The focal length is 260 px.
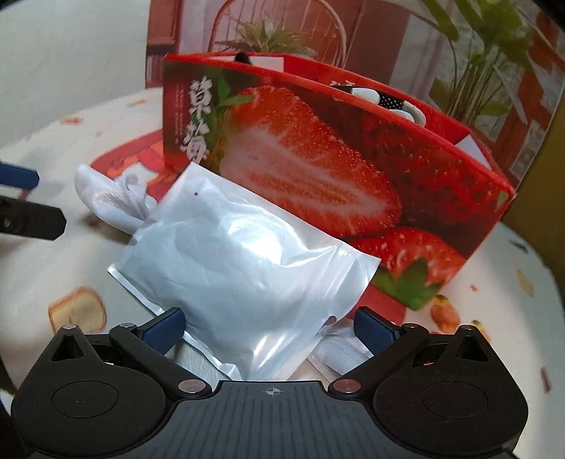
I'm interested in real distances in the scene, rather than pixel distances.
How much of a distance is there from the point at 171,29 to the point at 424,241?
939mm

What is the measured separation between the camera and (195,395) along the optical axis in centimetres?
5.4

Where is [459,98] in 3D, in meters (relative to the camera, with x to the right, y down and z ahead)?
(0.404, -0.315, 0.386)

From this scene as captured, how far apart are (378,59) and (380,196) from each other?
49.9 cm

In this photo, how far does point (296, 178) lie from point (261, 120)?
50 millimetres

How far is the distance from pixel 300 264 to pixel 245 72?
0.140 metres

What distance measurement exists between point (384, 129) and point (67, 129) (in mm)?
480

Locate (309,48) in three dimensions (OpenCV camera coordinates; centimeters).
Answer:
(9.4, -47.1, 49.5)

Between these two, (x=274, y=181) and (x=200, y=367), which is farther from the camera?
(x=274, y=181)

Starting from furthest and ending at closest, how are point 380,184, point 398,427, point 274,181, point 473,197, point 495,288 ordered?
point 495,288, point 274,181, point 380,184, point 473,197, point 398,427

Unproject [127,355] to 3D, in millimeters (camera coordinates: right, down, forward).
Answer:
(-45, 34, 69)

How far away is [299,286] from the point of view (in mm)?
139

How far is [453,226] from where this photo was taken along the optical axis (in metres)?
0.136

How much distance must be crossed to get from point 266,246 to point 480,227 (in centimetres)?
13.7

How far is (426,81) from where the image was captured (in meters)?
0.410

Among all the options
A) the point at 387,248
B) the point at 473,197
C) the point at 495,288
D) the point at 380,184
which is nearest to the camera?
the point at 473,197

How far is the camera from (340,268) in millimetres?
141

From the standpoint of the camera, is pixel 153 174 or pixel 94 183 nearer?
pixel 94 183

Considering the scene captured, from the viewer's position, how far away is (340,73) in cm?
30.6

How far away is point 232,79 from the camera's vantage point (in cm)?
16.8

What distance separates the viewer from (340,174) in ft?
0.548

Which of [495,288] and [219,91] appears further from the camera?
[495,288]

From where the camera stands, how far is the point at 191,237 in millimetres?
167
